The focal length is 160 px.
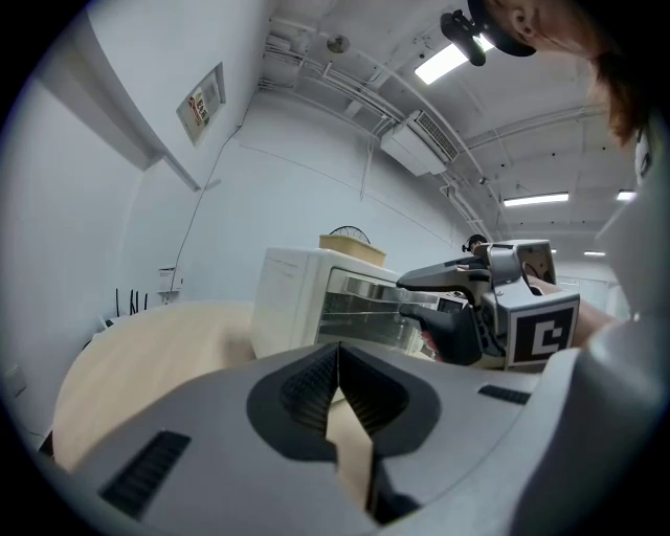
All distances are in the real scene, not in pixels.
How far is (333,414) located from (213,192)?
6.049 ft

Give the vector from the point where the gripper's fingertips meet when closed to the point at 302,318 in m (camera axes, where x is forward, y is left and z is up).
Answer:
(0.079, 0.048, -0.010)

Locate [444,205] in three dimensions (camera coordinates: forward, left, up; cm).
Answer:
(279.8, -231.3, 131.5)

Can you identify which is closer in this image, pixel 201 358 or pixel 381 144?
pixel 201 358

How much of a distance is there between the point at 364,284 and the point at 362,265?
40 mm

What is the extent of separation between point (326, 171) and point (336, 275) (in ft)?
6.301

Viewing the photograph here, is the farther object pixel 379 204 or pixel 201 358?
pixel 379 204

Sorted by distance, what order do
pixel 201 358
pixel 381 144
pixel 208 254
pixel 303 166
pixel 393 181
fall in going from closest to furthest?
pixel 201 358 < pixel 208 254 < pixel 303 166 < pixel 381 144 < pixel 393 181

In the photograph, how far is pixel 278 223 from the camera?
5.098 ft

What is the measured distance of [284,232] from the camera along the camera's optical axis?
1.588m

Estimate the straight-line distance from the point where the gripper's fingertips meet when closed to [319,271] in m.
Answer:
0.095

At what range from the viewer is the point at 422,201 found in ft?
8.080

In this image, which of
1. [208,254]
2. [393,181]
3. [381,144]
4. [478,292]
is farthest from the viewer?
[393,181]

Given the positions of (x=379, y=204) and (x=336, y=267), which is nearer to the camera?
(x=336, y=267)

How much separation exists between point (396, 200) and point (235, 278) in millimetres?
2366

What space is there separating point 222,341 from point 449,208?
410.7 cm

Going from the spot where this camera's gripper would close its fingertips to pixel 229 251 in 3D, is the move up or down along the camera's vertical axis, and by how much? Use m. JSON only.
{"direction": "up", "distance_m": 0.213}

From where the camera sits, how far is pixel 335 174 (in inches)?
69.87

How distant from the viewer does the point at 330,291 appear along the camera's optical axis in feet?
0.656

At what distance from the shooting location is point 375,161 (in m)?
1.992

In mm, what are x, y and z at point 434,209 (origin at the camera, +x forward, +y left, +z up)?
(2645, -1943, 1127)

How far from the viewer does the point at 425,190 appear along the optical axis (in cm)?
248.6

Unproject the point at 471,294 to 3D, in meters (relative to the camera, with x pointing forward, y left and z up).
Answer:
(0.142, -0.153, -0.030)

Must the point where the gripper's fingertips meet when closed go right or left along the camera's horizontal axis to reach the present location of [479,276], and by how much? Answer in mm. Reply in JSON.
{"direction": "right", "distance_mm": 148}

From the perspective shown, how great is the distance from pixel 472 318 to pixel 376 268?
14.9 centimetres

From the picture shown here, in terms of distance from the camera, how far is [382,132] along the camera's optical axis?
1.810m

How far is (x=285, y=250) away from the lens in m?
0.266
